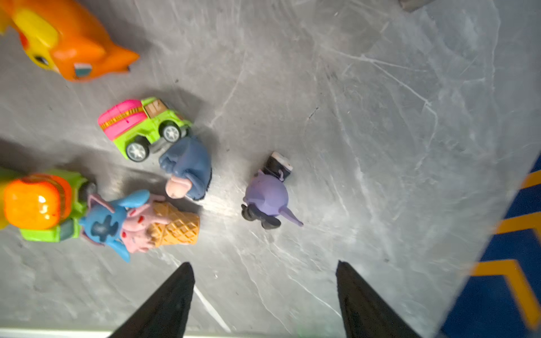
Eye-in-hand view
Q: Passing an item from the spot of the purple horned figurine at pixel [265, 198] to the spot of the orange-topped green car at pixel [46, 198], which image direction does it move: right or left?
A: left
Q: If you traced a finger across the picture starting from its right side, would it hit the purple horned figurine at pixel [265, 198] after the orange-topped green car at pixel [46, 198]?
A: no
